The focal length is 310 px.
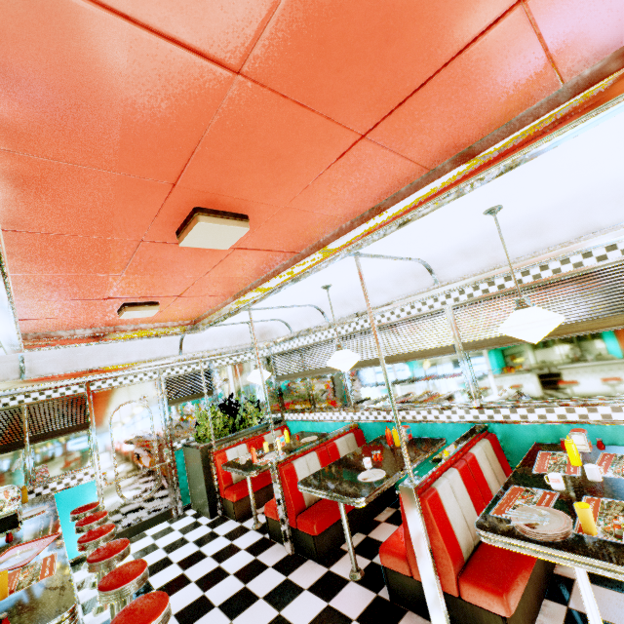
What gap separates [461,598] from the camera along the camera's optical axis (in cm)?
232

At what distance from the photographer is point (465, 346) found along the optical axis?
3.70 metres

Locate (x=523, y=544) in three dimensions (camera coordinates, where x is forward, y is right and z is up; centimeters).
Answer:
(189, 128, -141)

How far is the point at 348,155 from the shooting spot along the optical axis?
1.60 m

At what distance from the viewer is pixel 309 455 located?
4.24m

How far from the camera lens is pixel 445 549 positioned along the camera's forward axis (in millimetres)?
2379

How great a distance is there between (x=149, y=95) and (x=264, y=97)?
0.39 meters

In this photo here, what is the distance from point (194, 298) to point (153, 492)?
4.15 m

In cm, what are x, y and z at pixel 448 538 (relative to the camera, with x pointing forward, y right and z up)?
(243, 106, -177)

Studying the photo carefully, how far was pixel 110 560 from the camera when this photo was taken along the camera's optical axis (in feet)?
10.0

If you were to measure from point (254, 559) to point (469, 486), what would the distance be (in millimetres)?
2800

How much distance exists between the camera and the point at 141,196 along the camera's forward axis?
156 centimetres

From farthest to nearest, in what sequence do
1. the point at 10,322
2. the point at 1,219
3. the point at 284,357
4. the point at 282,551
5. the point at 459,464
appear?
the point at 284,357 → the point at 282,551 → the point at 459,464 → the point at 10,322 → the point at 1,219

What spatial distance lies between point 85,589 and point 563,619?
5.26 metres

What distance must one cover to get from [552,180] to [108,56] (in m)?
2.65

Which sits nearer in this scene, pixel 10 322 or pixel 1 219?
pixel 1 219

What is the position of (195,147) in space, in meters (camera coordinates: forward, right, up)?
(1.32, -0.49, 0.70)

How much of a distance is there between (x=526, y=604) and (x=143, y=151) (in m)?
3.77

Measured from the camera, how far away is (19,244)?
174cm

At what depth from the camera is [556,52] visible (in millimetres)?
1238

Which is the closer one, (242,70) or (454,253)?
(242,70)

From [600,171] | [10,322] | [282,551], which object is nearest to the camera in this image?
[600,171]

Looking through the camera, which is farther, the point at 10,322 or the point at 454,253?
the point at 454,253
